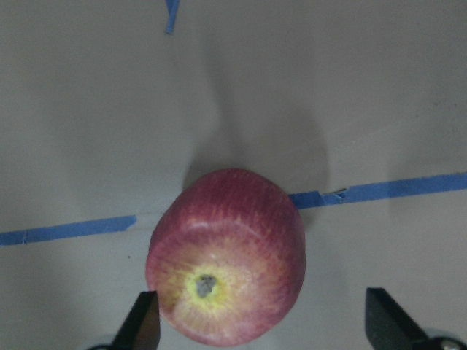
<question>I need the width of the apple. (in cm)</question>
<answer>6.8 centimeters.</answer>
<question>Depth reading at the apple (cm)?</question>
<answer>13.3 centimeters.</answer>
